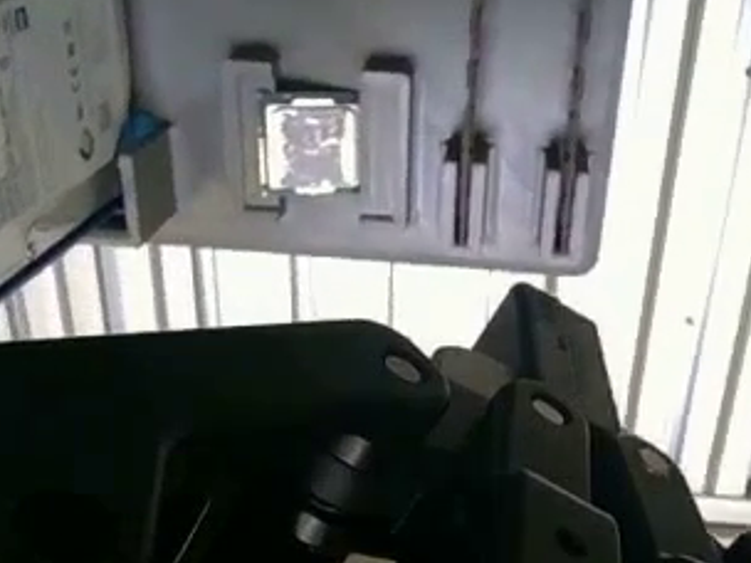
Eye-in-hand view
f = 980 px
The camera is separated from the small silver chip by 0.341 m.
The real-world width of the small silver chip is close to 0.033 m.
